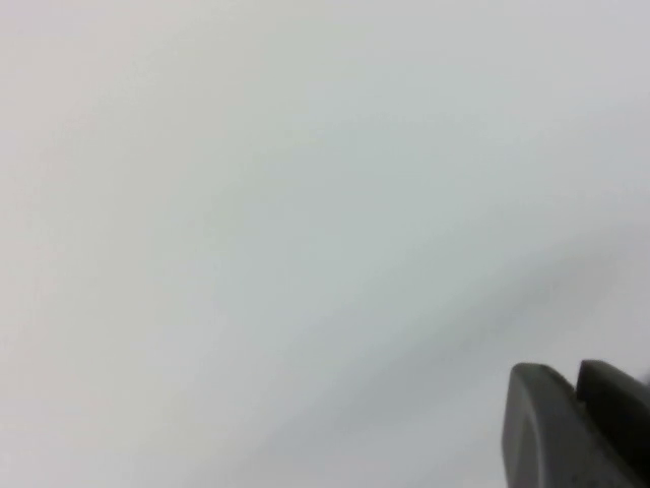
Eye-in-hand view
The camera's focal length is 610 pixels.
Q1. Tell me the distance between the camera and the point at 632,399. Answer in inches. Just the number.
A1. 3.7

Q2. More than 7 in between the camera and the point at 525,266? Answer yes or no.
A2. yes

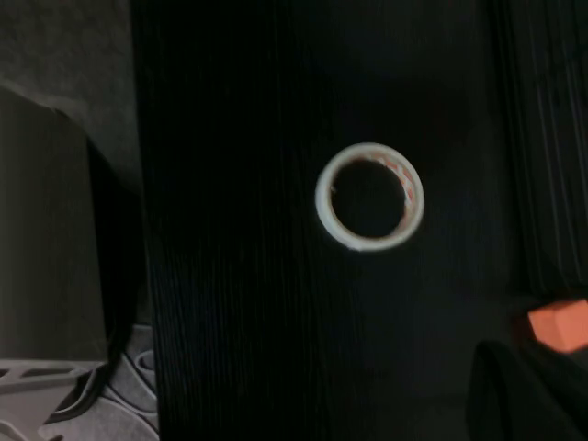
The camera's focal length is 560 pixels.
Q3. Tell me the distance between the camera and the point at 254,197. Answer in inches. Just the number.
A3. 18.7

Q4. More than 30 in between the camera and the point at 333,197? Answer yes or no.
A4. no

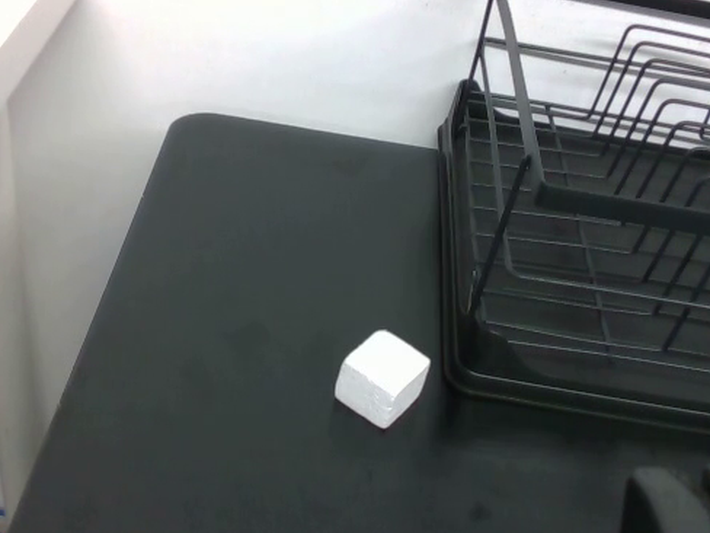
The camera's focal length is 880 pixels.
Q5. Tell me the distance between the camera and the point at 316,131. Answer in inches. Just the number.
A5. 28.5

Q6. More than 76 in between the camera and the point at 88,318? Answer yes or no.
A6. no

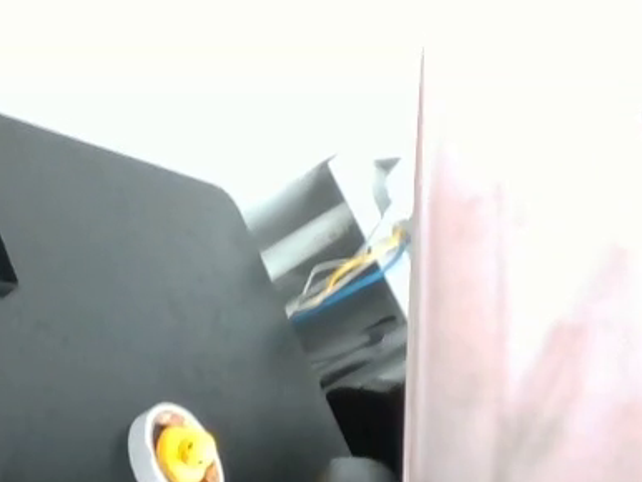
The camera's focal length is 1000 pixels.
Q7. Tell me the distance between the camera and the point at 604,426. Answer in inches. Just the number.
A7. 3.9

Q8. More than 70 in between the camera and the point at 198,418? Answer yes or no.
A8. no

